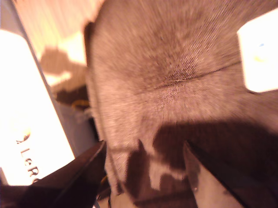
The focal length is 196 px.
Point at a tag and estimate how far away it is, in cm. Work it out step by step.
Position in the image: (260, 56)
Edge pixels: (257, 17), (257, 92)
Apparent span = 92 - 17 = 75 px
Actual span: about 4.8 cm
Distance from the camera = focal length * actual span / apparent span = 196 * 4.8 / 75 = 12.5 cm
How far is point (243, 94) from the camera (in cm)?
14.0
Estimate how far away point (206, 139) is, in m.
0.159
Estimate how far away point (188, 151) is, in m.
0.118
